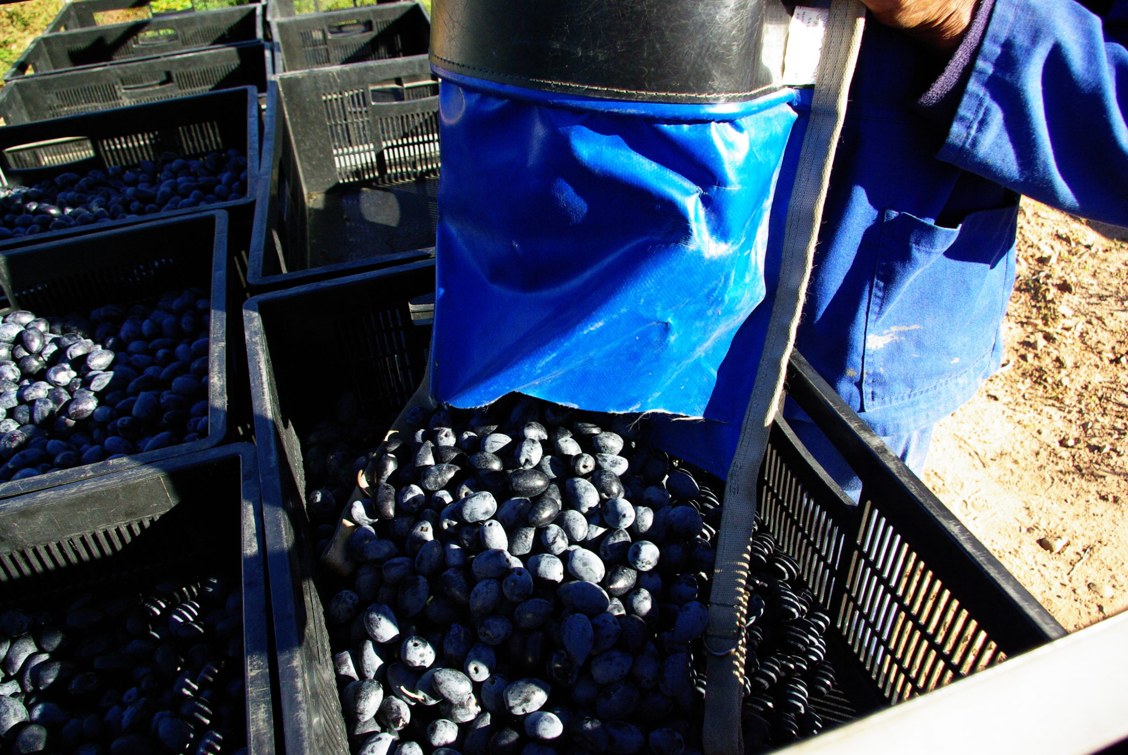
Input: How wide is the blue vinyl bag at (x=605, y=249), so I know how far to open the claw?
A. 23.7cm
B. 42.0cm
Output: A
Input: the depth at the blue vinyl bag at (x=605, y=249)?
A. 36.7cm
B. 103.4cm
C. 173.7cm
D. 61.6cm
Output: D
